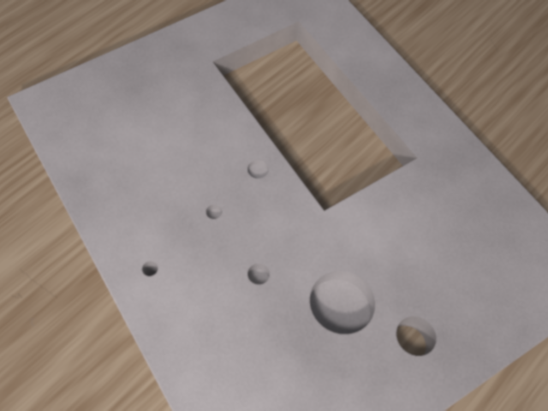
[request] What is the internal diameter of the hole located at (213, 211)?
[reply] 0.7cm.
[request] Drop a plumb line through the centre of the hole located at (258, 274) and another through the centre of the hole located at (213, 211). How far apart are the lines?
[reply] 3.3cm.
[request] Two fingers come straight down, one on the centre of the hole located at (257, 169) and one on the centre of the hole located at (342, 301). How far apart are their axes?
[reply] 6.7cm.
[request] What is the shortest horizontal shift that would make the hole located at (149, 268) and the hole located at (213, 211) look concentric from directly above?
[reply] 3.5cm.
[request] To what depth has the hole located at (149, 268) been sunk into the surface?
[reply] 1.1cm.
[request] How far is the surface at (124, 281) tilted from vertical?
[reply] 90 deg.
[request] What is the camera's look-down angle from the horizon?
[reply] 63 deg.
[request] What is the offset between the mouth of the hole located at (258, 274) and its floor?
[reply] 0.7cm.
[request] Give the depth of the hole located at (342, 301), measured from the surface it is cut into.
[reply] 1.0cm.
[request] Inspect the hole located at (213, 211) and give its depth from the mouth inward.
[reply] 0.5cm.
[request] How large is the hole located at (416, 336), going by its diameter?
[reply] 1.5cm.
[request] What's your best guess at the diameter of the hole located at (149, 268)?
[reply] 0.6cm.
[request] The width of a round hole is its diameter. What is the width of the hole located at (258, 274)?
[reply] 0.9cm.
